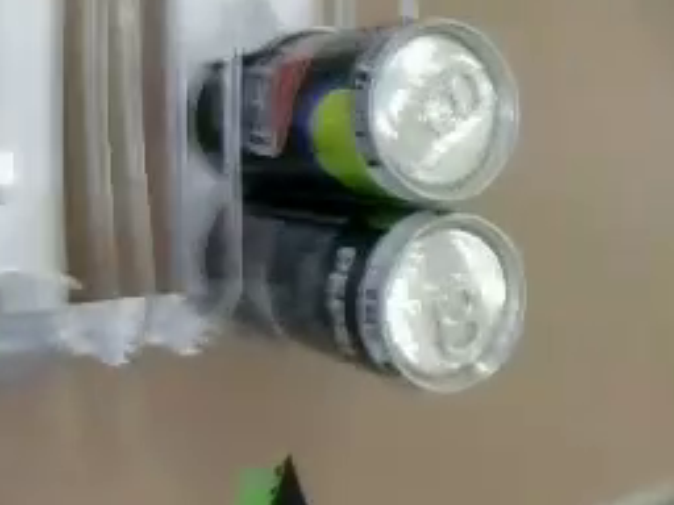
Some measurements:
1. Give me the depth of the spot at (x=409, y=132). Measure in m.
0.272 metres
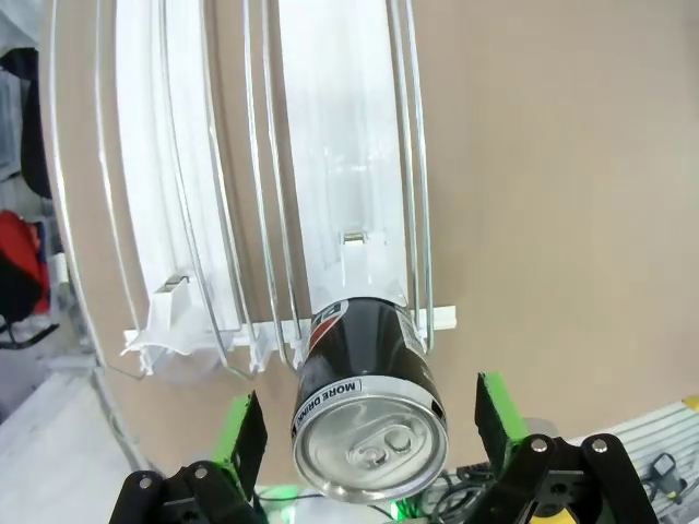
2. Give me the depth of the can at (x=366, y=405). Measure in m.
0.121 metres
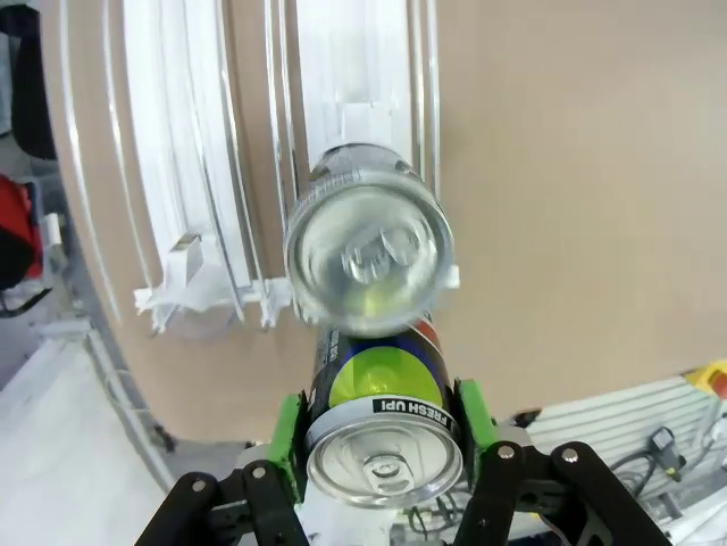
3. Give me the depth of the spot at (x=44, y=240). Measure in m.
1.014 metres
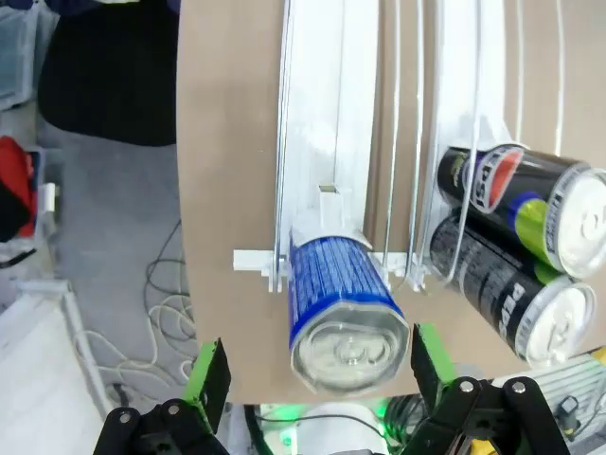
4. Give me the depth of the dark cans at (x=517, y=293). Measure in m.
0.157 metres
